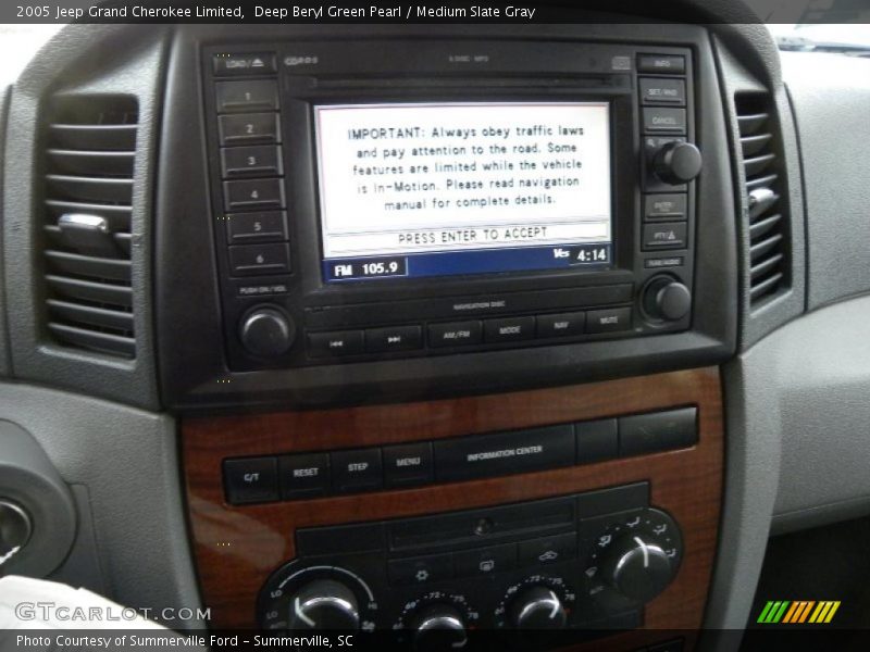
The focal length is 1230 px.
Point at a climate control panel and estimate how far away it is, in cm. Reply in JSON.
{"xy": [483, 571], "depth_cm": 50.9}
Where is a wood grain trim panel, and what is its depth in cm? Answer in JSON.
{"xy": [286, 433], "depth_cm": 47.7}
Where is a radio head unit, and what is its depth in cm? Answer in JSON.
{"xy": [447, 197], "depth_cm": 46.5}
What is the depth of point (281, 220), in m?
0.452
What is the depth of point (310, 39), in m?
0.448
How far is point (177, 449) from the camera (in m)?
0.476
